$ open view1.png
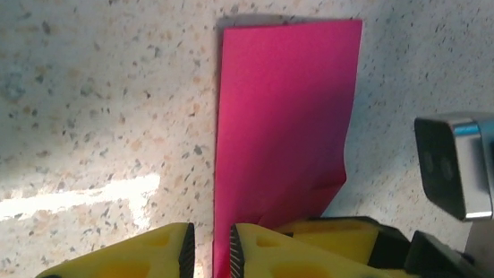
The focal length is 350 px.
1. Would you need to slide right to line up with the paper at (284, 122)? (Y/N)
Y
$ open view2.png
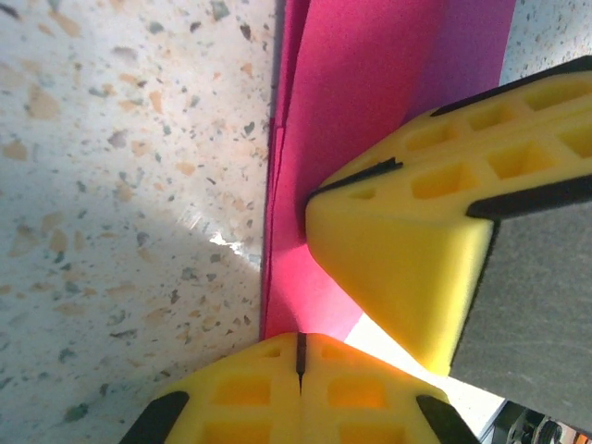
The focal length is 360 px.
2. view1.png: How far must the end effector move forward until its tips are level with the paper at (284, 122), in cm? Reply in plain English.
Looks like 8.1 cm.
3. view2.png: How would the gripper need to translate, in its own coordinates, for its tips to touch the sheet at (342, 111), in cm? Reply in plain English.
Approximately 0.9 cm right, 5.8 cm up and 1.4 cm forward.
